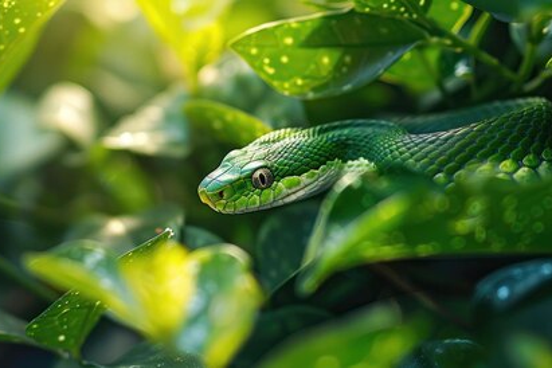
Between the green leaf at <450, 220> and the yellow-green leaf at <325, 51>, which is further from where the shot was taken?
The yellow-green leaf.
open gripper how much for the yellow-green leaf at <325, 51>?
2.7 cm.
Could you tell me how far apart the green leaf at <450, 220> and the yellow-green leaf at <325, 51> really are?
12.6 cm.
